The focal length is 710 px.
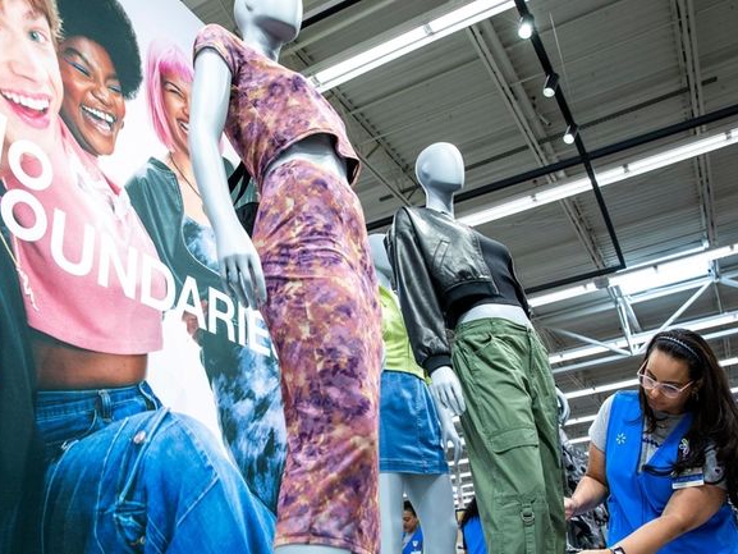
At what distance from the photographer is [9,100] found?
7.70ft

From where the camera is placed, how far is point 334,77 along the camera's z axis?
5.67 metres

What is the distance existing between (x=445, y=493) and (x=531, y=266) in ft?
30.2

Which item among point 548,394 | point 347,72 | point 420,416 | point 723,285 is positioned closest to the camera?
point 548,394

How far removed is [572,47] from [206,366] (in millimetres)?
5777

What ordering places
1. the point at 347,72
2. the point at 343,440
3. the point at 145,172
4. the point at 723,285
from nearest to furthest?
the point at 343,440 < the point at 145,172 < the point at 347,72 < the point at 723,285

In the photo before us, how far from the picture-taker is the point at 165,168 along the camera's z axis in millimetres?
3065

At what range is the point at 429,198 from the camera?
2.55 metres

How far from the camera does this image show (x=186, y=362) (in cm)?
282

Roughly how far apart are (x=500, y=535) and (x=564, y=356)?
1162 centimetres

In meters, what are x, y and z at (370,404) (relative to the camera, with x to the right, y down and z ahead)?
(0.00, 0.20, 1.11)

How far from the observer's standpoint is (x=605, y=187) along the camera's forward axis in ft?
30.9

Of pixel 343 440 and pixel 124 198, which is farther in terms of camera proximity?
pixel 124 198

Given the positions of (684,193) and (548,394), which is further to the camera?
(684,193)

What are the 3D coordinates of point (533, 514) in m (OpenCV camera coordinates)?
(0.39, 0.56, 1.67)

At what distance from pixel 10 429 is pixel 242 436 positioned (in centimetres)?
121

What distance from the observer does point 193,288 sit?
3035 millimetres

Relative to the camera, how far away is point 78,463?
7.11ft

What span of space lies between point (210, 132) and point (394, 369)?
1420 millimetres

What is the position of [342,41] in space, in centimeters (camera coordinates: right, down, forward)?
(-26, -224, 670)

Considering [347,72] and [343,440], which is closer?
[343,440]

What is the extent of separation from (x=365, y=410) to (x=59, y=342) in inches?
59.6

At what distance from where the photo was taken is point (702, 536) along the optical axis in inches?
75.3
